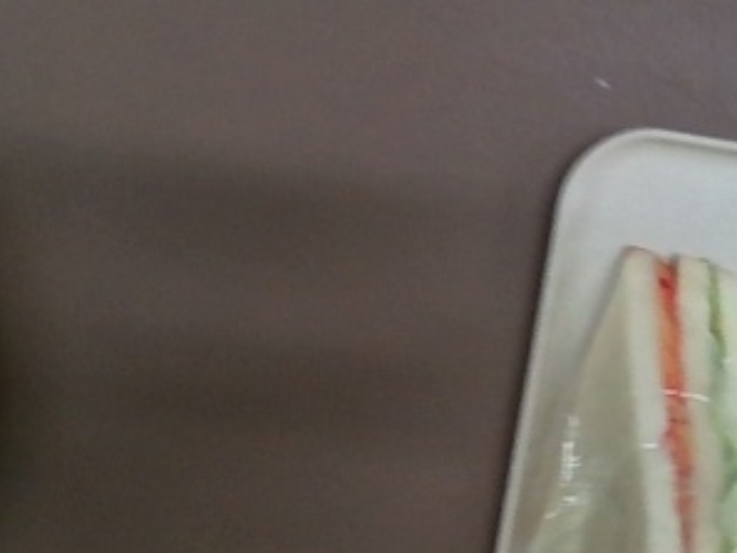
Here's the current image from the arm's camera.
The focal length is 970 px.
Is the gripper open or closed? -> The gripper can't be seen in this photo, so there's no way to tell.
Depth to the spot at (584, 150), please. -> 14.4 in
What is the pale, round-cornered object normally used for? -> Holding or carrying things
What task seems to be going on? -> Unclear; possibly handling packaged food
